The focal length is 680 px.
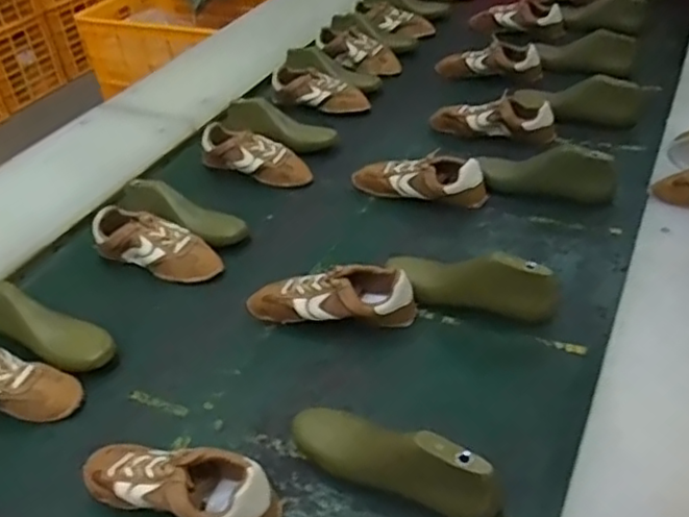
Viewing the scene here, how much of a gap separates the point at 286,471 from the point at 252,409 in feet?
0.33

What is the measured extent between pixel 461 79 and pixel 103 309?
0.97 m

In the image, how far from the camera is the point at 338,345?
86.7 cm

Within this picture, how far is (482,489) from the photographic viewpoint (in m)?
0.63

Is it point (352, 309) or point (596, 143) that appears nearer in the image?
point (352, 309)

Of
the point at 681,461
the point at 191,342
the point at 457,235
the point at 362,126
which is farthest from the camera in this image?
the point at 362,126

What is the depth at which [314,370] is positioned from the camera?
32.67 inches

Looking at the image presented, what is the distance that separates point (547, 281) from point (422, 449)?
334 mm

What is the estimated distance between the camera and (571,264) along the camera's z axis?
99.6 centimetres

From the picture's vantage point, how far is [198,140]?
1.31m

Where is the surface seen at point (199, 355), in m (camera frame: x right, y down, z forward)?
(-0.194, 0.131, 0.894)

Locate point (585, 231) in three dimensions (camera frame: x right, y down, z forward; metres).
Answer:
(0.374, -0.040, 1.056)

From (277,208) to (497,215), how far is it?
1.206 ft

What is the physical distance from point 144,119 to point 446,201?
26.86 inches

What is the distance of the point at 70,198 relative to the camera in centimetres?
120.8

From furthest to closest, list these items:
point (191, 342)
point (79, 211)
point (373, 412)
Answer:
point (79, 211), point (191, 342), point (373, 412)

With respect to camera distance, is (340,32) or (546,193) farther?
(340,32)

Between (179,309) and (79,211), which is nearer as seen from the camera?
(179,309)

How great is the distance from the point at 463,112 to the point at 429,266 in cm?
49.0

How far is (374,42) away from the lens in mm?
1607

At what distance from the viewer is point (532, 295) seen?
2.917ft

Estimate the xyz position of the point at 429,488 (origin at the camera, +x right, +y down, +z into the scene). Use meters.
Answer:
(0.084, 0.226, 0.651)

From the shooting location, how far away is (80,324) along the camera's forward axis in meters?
0.90
